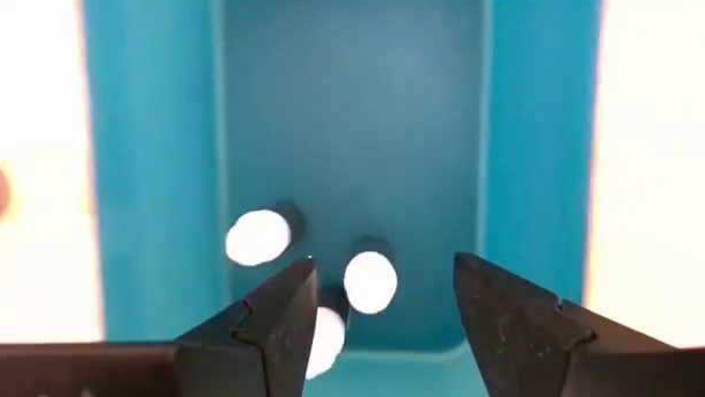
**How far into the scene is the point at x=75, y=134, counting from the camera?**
~16.3 cm.

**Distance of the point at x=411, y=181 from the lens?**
~15.5 cm.

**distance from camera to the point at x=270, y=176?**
~15.9 cm.

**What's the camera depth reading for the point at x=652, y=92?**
~14.8 cm.

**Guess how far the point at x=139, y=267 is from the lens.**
~16.6 cm.

